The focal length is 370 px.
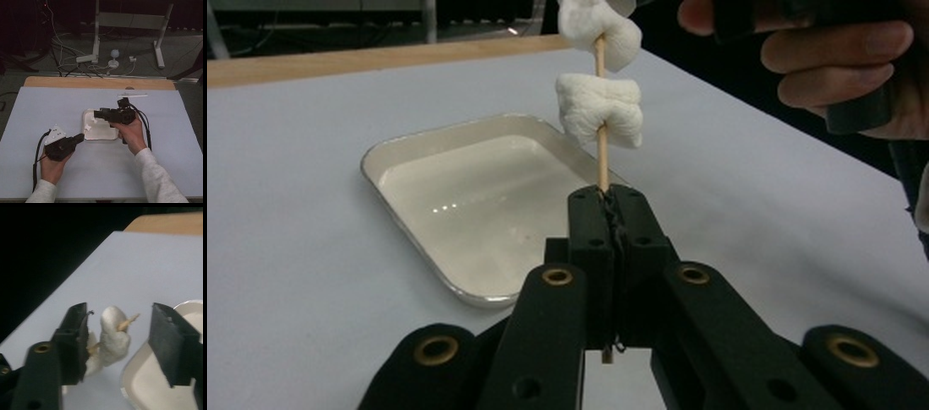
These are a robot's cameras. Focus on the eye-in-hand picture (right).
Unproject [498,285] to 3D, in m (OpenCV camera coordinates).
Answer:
(-0.039, 0.044, 0.207)

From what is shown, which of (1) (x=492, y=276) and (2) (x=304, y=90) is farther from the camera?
(2) (x=304, y=90)

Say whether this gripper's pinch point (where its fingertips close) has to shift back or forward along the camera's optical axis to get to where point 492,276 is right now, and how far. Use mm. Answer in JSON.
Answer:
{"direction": "forward", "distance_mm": 97}

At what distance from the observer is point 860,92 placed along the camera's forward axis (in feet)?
0.58

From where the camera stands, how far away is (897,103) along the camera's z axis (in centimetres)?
18.1

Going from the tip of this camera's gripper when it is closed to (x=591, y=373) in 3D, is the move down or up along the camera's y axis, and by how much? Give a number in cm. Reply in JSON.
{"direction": "down", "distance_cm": 7.5}

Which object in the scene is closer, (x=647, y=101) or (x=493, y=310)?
(x=493, y=310)

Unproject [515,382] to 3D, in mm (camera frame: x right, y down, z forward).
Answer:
(-7, 23, 49)

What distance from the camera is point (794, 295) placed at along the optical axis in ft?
0.83

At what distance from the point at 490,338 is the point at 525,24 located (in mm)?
2753

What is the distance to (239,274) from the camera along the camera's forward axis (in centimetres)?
18.1

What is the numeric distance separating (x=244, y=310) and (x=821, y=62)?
295 mm

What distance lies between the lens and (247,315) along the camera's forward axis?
0.17 metres

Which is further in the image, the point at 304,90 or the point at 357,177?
the point at 304,90

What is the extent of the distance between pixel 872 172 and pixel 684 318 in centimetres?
50.4

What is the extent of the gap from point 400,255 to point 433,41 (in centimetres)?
180.3

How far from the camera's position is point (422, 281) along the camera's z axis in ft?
0.66

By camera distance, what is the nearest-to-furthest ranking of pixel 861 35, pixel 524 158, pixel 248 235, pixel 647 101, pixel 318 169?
pixel 861 35
pixel 248 235
pixel 318 169
pixel 524 158
pixel 647 101

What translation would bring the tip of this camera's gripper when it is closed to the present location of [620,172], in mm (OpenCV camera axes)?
(35, -36, 205)

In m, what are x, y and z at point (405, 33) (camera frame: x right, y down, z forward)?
(-0.858, -0.904, 1.935)

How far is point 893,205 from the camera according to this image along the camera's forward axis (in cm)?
37.9

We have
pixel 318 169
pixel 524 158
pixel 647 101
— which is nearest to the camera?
pixel 318 169

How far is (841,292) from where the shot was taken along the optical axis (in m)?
0.27

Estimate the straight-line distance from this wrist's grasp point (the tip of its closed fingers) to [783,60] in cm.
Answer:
14.4

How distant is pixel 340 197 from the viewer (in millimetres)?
232

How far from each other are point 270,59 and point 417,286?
1.123 ft

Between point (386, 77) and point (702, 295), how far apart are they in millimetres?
376
